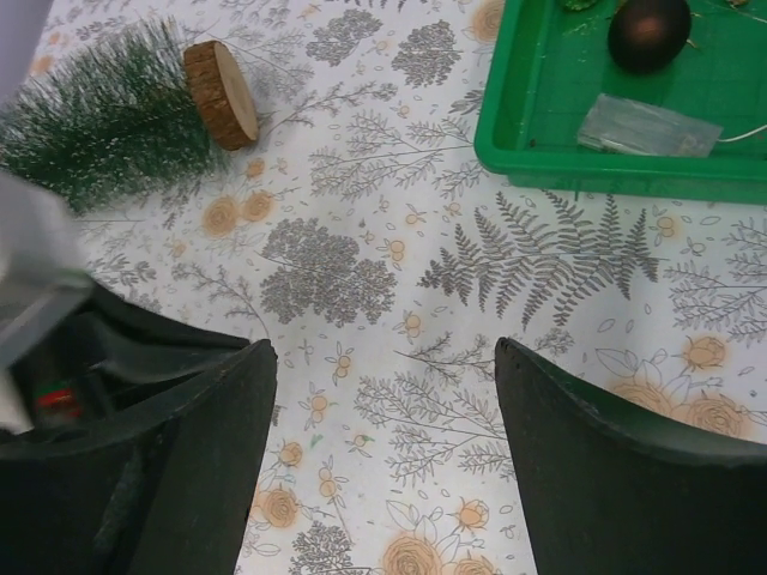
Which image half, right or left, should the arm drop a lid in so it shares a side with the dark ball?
right
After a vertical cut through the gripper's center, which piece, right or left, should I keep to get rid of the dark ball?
left
